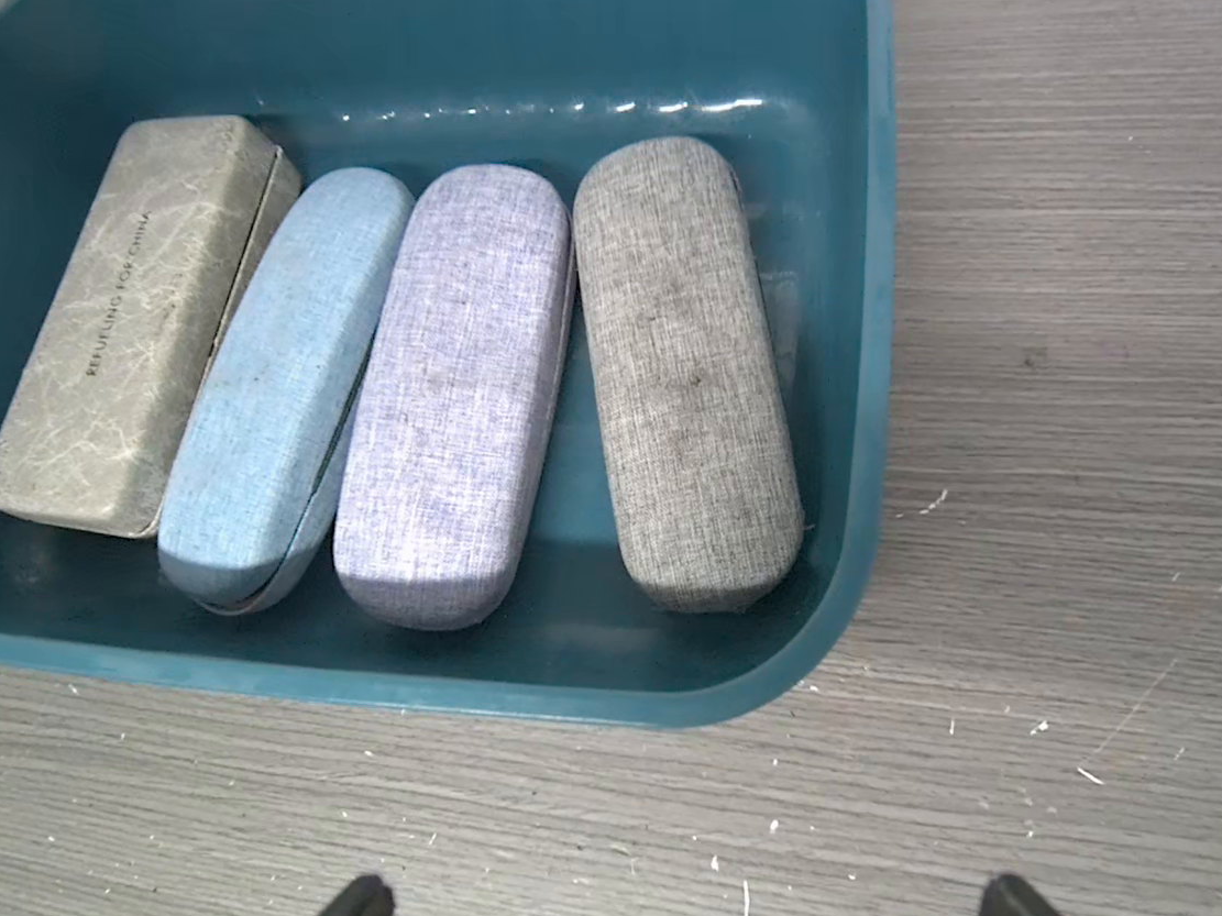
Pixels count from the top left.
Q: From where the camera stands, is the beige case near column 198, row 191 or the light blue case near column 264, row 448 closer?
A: light blue case
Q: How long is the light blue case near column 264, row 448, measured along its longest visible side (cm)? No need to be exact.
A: 15
